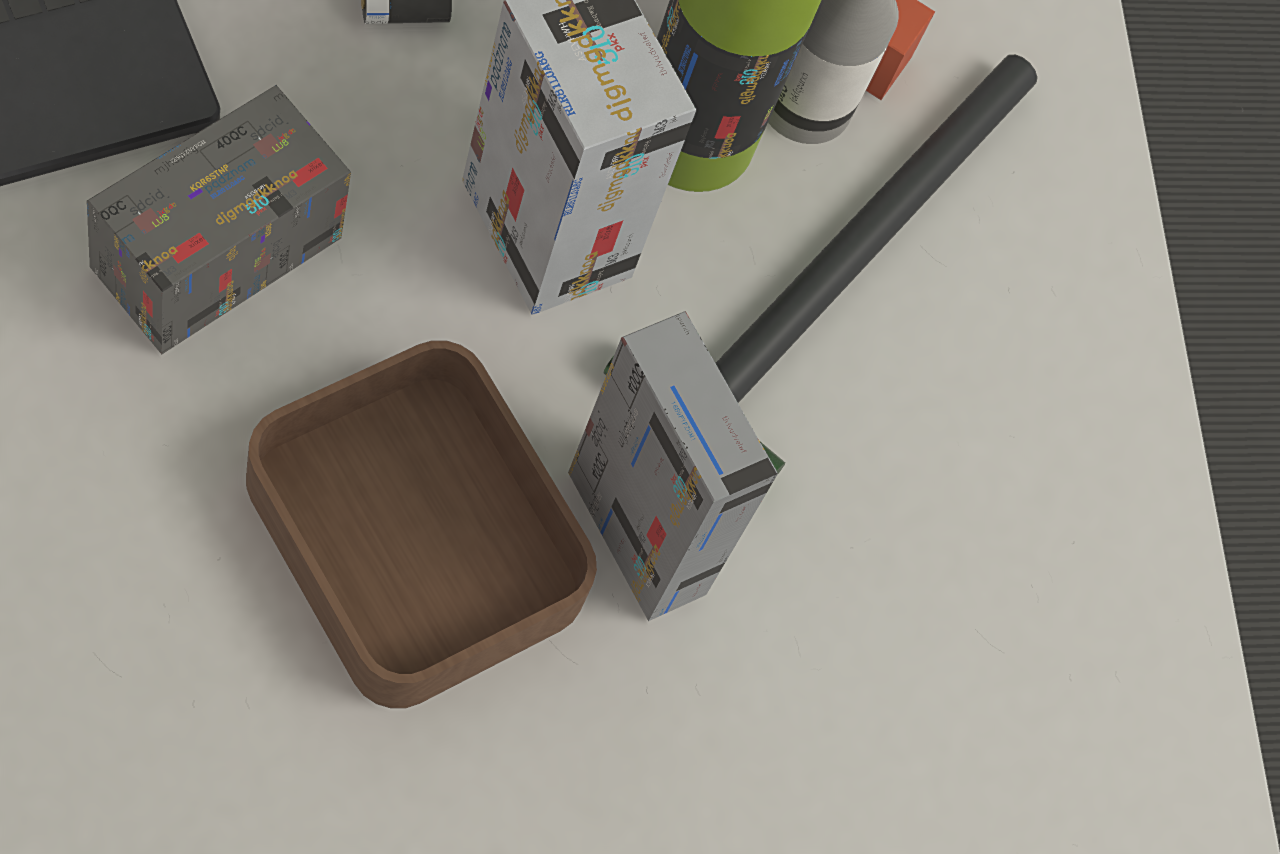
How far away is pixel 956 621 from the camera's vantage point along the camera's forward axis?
139.1 centimetres

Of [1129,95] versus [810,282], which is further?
[1129,95]

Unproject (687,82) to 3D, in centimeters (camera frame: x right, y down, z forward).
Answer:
(2.6, -18.8, 137.5)

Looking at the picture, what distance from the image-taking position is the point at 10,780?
4.149 ft

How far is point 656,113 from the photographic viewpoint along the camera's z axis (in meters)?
1.264

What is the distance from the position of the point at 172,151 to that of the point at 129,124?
0.089 m

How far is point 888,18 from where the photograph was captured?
1.404 m

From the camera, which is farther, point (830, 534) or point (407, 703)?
point (830, 534)

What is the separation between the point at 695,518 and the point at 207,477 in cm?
28.4

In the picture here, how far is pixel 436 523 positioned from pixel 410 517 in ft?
0.047

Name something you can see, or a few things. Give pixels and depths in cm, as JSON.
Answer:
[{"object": "tray", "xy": [418, 522], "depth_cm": 135.5}]

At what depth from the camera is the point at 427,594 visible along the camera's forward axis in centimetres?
134.0

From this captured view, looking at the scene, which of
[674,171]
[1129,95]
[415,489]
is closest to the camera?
[415,489]

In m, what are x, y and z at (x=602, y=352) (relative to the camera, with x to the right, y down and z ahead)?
(-0.021, -0.042, 1.418)

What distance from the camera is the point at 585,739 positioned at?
132.6 cm

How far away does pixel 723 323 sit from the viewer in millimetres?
1439

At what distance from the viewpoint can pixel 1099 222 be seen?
4.960 ft

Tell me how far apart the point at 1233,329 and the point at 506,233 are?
4.243ft
